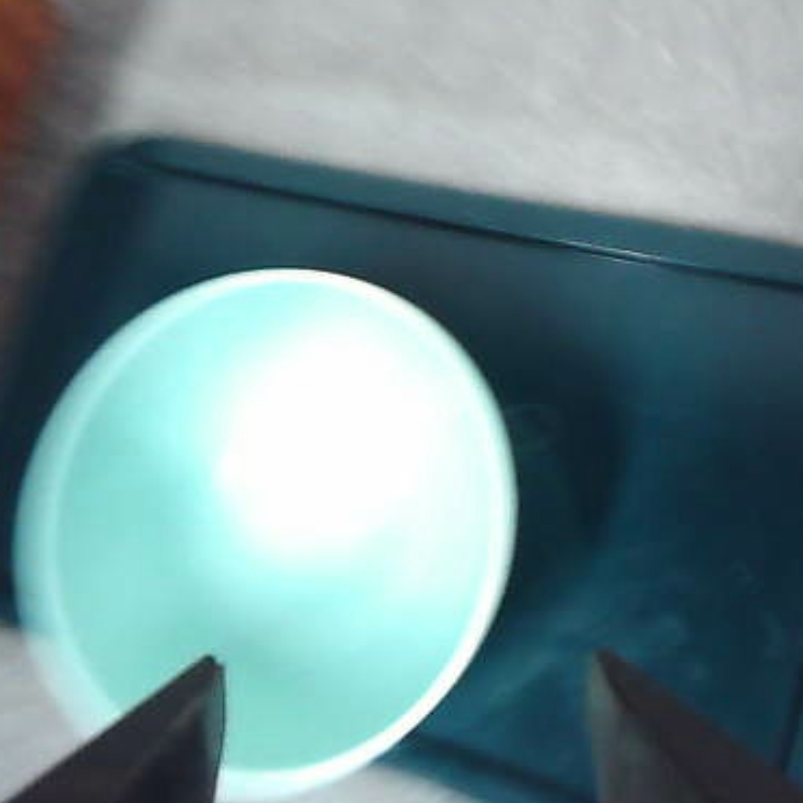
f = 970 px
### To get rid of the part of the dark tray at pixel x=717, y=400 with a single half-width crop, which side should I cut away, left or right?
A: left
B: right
B

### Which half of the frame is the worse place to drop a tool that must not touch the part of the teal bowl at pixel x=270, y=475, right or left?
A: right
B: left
B

